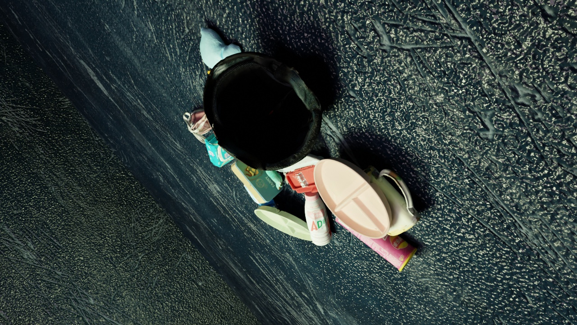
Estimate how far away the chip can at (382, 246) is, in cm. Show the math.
Opposite edges: (336, 217), (402, 269)
Actual size parallel to the image plane ~ 21.8 cm
Size in the image = sqrt((402 - 336)**2 + (269 - 217)**2) = 84 px
Focal length ~ 410 px
Distance = focal length * actual size / size in the image = 410 * 21.8 / 84 = 106.4 cm
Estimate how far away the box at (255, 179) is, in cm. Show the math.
Opposite edges: (235, 160), (271, 200)
Actual size parallel to the image plane ~ 17.7 cm
Size in the image = sqrt((271 - 235)**2 + (200 - 160)**2) = 54 px
Distance = focal length * actual size / size in the image = 410 * 17.7 / 54 = 134.4 cm
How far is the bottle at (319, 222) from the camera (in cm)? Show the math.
Opposite edges: (312, 193), (322, 245)
Actual size parallel to the image plane ~ 16.2 cm
Size in the image = sqrt((322 - 312)**2 + (245 - 193)**2) = 53 px
Distance = focal length * actual size / size in the image = 410 * 16.2 / 53 = 125.3 cm
